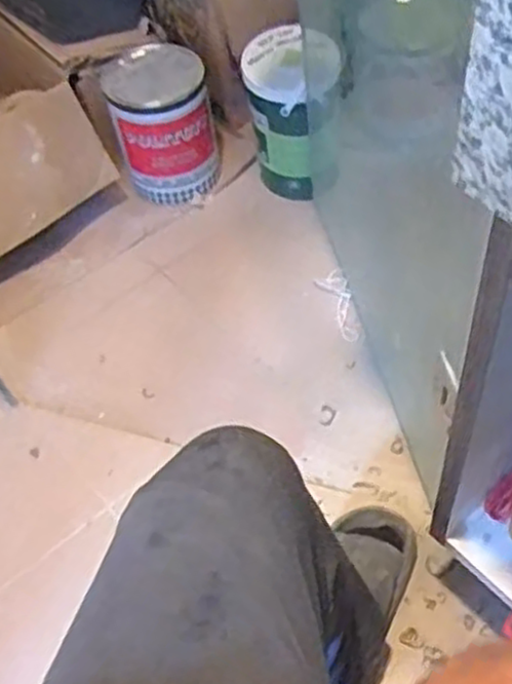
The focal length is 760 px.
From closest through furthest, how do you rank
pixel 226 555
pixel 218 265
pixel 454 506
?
1. pixel 226 555
2. pixel 454 506
3. pixel 218 265

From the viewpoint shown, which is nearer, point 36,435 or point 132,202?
point 36,435

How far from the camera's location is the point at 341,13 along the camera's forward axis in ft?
4.31

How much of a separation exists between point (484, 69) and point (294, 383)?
80.0cm

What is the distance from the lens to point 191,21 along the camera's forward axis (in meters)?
1.31

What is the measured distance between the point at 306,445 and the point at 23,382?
1.493 feet

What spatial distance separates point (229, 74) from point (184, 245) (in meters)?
0.33

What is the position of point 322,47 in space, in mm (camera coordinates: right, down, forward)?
(104, -452, 1198)

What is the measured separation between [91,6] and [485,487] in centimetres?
105.5

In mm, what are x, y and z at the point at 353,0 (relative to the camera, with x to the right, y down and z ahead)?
(167, -576, 1315)

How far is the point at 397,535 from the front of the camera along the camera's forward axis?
0.92 m

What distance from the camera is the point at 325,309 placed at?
1192mm

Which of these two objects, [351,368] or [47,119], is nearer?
[351,368]

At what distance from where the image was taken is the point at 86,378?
118.8 cm

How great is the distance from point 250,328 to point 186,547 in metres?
0.75

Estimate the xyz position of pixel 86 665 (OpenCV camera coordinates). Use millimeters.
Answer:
(-91, 174, 410)

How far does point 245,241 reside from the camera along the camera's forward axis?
1261 mm

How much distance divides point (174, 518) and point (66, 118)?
983 mm

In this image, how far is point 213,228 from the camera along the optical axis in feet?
4.28

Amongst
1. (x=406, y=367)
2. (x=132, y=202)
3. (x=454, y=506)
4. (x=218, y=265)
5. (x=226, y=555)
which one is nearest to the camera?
(x=226, y=555)

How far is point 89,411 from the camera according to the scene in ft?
3.77

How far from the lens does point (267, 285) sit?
1.22 m
